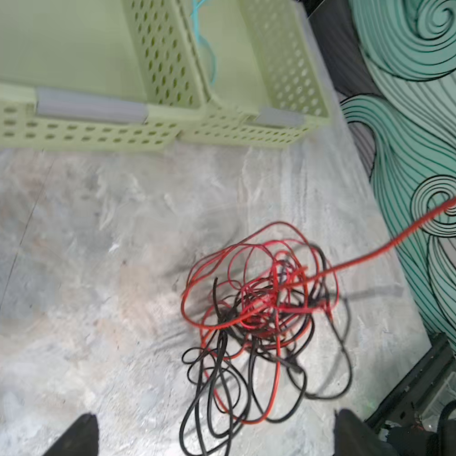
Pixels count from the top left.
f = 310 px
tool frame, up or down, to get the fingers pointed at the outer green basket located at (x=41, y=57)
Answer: You'd move up.
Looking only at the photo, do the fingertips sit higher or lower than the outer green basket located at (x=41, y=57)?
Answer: The fingertips are lower in the photo.
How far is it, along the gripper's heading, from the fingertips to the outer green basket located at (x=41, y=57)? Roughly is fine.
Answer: 11 inches along the approach axis.
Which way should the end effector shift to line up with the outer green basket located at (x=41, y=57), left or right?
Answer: Left, judging by the image.
